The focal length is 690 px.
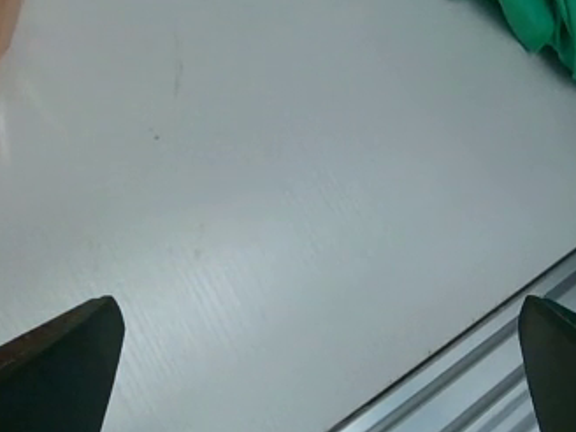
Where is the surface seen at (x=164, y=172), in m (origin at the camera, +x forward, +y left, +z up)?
(0.407, 0.072, 0.025)

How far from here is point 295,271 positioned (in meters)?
0.425

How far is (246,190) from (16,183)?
5.12 inches

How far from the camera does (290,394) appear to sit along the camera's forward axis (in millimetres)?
402

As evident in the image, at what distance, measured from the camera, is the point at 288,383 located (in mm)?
404

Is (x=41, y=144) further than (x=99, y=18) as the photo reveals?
No

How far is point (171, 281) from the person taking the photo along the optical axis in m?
0.392

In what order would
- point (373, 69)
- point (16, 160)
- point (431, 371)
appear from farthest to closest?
point (373, 69)
point (431, 371)
point (16, 160)

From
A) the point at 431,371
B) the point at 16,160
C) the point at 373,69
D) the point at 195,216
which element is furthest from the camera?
the point at 373,69

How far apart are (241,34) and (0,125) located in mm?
161

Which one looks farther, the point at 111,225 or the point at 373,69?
the point at 373,69

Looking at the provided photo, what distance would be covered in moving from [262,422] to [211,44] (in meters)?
0.234

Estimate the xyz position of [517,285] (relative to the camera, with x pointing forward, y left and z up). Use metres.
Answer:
(0.495, -0.168, -0.051)

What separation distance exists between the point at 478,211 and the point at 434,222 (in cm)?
4.2

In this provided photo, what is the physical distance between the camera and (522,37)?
1.824ft

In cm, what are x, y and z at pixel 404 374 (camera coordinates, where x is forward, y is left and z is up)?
(43.8, -7.5, -10.2)

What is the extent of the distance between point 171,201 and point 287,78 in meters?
0.120

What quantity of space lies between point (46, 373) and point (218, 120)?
0.328 meters

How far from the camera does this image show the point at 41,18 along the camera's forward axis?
401mm

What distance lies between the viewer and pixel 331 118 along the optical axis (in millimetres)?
465

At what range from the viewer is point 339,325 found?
42.7 centimetres

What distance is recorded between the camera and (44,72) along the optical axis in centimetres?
39.3

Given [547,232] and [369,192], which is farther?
[547,232]
